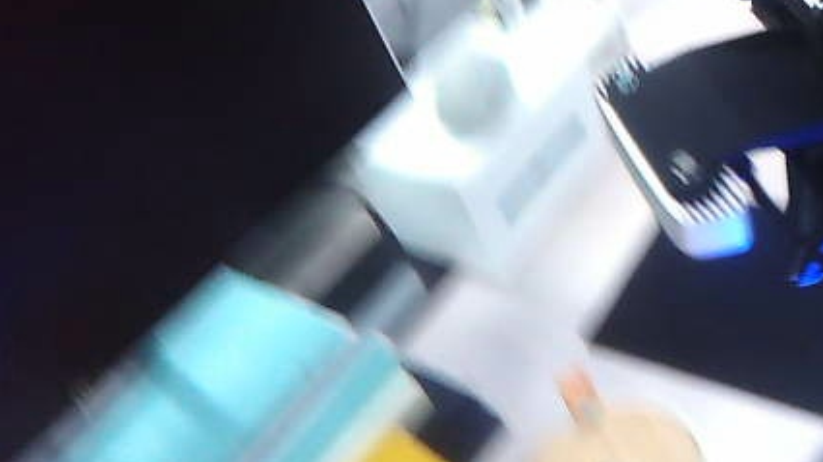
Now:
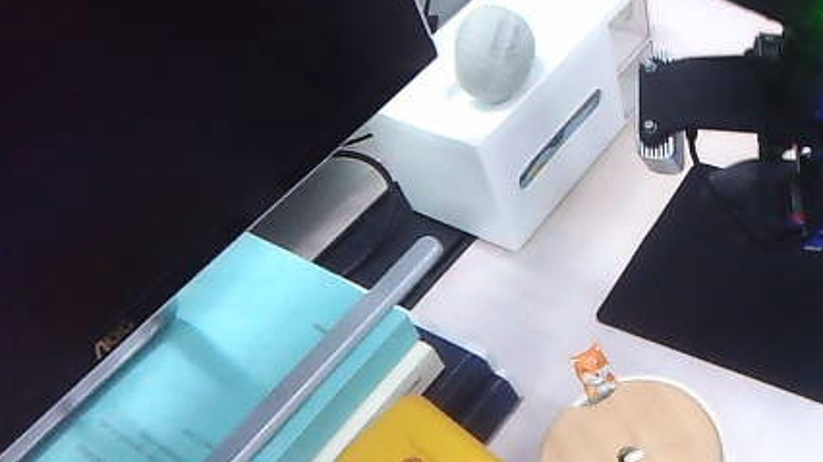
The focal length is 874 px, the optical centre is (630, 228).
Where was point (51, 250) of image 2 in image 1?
[22, 298]
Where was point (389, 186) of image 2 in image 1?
[368, 215]
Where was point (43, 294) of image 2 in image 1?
[17, 342]
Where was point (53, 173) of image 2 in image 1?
[21, 222]
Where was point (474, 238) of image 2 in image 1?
[458, 269]
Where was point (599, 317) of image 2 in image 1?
[590, 339]
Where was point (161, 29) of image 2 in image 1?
[124, 75]
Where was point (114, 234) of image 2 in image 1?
[86, 280]
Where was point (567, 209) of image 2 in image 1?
[548, 232]
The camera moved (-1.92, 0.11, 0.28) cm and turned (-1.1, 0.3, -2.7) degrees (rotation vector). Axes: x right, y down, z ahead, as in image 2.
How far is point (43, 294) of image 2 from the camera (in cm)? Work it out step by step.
Same point in image 1: (17, 342)
Lens distortion: small
With the camera's turn undone = (17, 342) rotated by (1.1, -0.3, 2.7) degrees = (7, 296)
Disparity in x = 7 - 43 = -36 px
Pixels from centre = 7 - 630 = -623 px
Depth = (focal length * move right - pixels from centre * move ahead) / disparity = (874 * (-1.92) - (-623) * 0.28) / (-36) = (-1678.08 - (-174.44)) / (-36) = -1503.64 / (-36) = 41.8 cm
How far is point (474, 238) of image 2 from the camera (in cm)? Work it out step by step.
Same point in image 1: (458, 269)
Lens distortion: small
With the camera's turn undone = (458, 269) rotated by (1.1, -0.3, 2.7) degrees = (452, 244)
Disparity in x = 452 - 474 = -22 px
Pixels from centre = 452 - 630 = -178 px
Depth = (focal length * move right - pixels from centre * move ahead) / disparity = (874 * (-1.92) - (-178) * 0.28) / (-22) = (-1678.08 - (-49.84)) / (-22) = -1628.24 / (-22) = 74.0 cm
